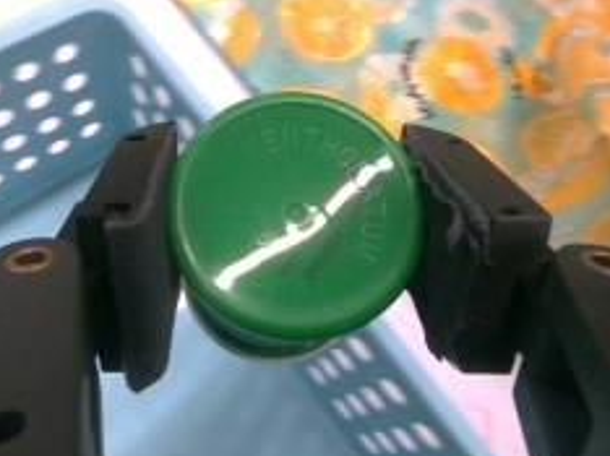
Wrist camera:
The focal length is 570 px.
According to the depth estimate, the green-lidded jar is 0.083 metres from the camera.
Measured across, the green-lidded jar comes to 0.038 metres.
